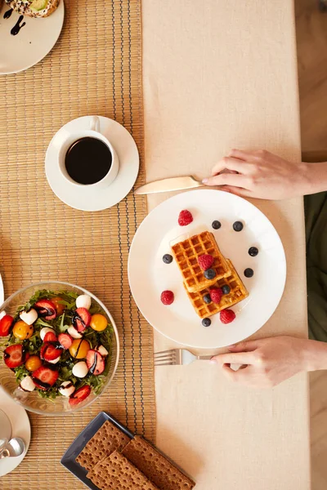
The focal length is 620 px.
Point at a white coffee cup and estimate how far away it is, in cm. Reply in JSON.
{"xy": [88, 134], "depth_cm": 100.4}
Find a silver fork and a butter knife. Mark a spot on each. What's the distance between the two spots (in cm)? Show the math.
Silver fork: pixel (177, 358), depth ≈ 104.5 cm
Butter knife: pixel (169, 184), depth ≈ 105.3 cm
Offset in the image plane ≈ 29.1 cm
Depth offset = 105.3 - 104.5 = 0.8 cm
Total distance = sqrt(offset in the image plane^2 + depth offset^2) = sqrt(29.1^2 + 0.8^2) = 29.1 cm
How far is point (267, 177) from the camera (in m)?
1.02
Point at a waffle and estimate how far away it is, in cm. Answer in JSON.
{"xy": [225, 299], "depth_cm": 102.0}
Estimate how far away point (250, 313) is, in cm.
102.6
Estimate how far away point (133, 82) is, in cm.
107.2
